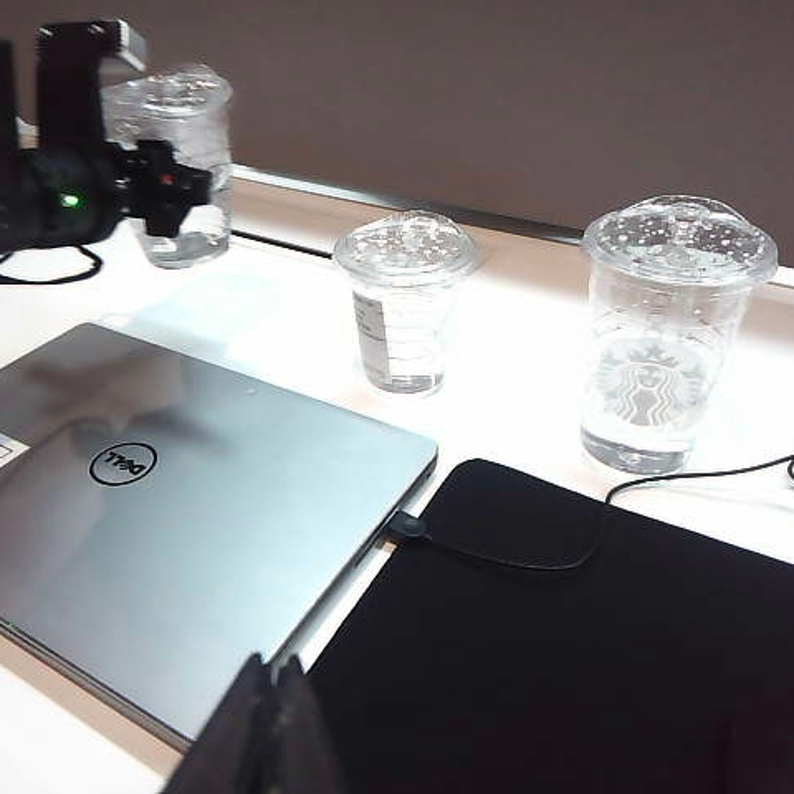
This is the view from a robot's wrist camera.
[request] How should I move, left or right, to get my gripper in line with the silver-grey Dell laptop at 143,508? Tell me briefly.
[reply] Horizontally, the silver-grey Dell laptop at 143,508 is offset from the gripper to the left.
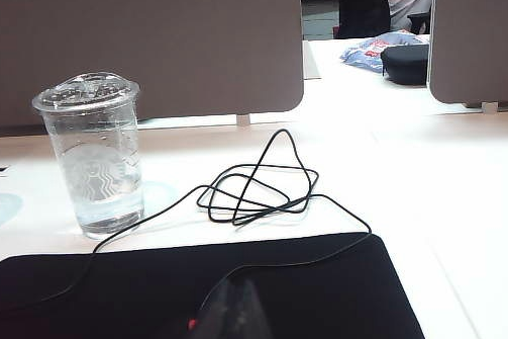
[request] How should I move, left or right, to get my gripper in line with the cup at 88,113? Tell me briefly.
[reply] Horizontally, the cup at 88,113 is offset from the gripper to the left.
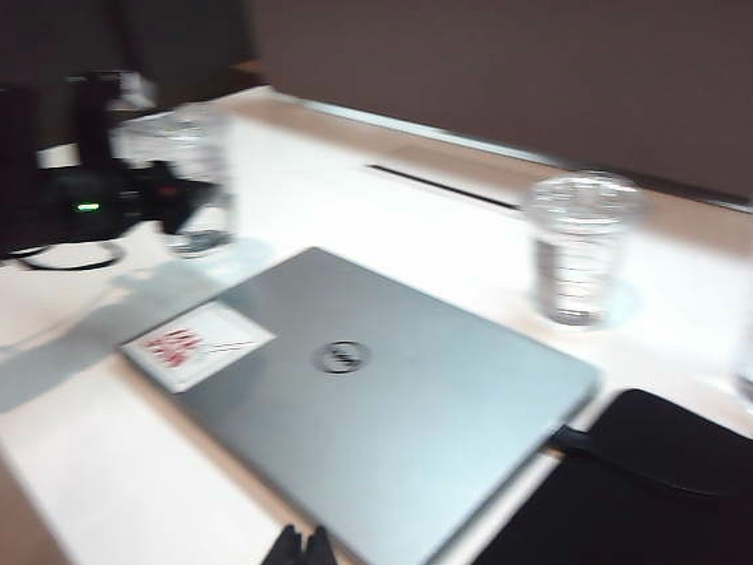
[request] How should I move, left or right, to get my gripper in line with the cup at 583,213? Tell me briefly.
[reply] Horizontally, the cup at 583,213 is offset from the gripper to the right.
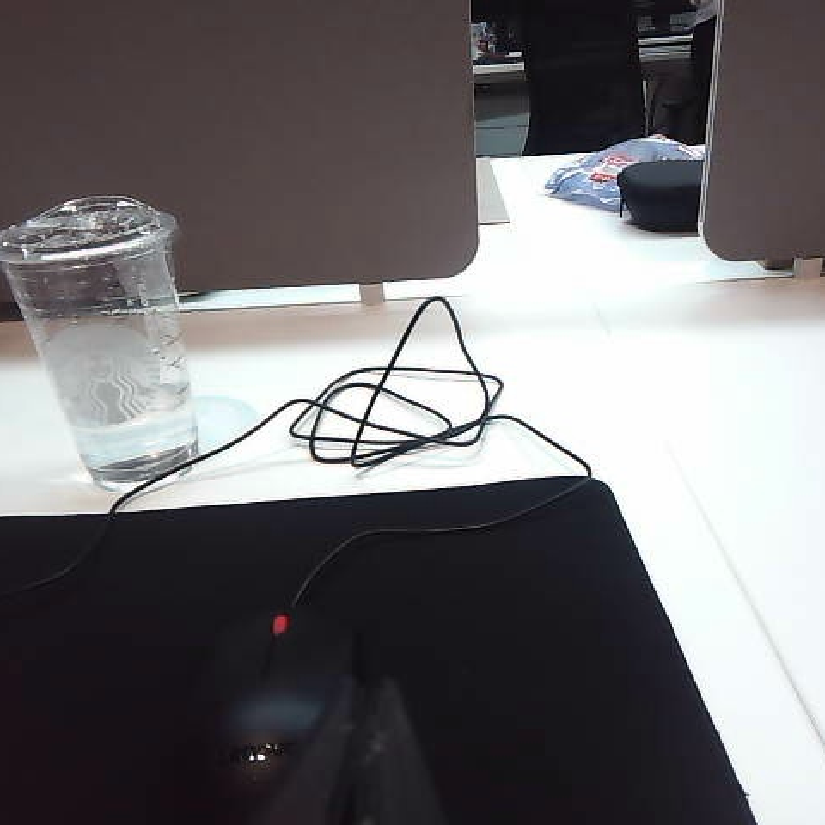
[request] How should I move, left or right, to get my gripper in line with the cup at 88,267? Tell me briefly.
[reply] Horizontally, the cup at 88,267 is offset from the gripper to the left.
